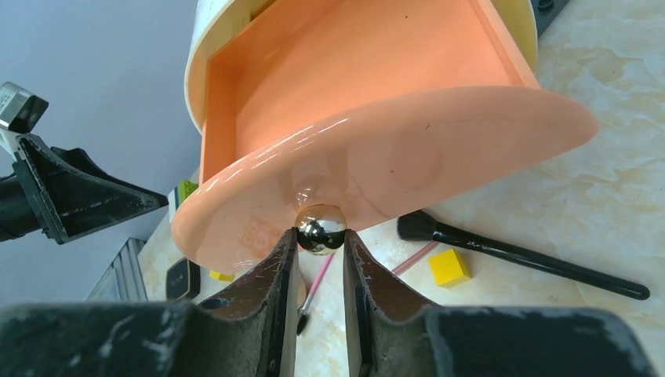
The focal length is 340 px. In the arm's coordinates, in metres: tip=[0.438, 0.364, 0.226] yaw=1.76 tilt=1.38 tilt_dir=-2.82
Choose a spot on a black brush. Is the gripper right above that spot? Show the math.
Black brush: at (419, 227)
Where the gripper would land: (323, 237)
Error right in the image: about -0.020 m (measured parallel to the ground, though from here the point appears right of the landing spot)
Error up in the image: about 0.068 m
Image right, in the arm's axes = (cos(yaw), sin(yaw)) = (cos(1.76), sin(1.76)) = (-0.188, 0.982)
Image up, in the arm's axes = (-sin(yaw), cos(yaw)) = (-0.982, -0.188)
Move = error right * image right + error up * image up = -0.020 * (-0.188, 0.982) + 0.068 * (-0.982, -0.188) = (-0.063, -0.032) m
Target = tip + move = (0.438, 0.364) + (-0.063, -0.032) = (0.375, 0.332) m
Distance to move = sqrt((-0.063)^2 + (-0.032)^2) = 0.071 m
Lined up (within 0.02 m)? 0.071 >= 0.02, so no
